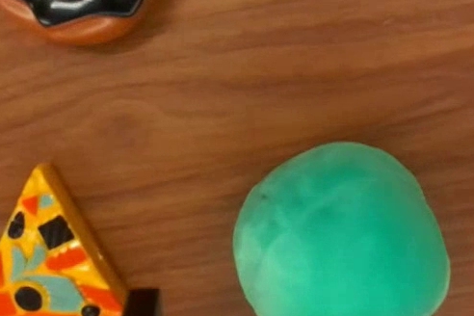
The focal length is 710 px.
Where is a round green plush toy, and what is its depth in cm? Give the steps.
Position in the image: (339, 243)
Endpoints: (247, 296), (429, 208)
Apparent size = sqrt((429 - 247)**2 + (296 - 208)**2) = 202 px
True size ~ 5.8 cm
Distance = focal length * true size / apparent size = 710 * 5.8 / 202 = 20.4 cm
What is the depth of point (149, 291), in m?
0.149
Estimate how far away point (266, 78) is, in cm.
23.3
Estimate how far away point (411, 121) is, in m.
0.234
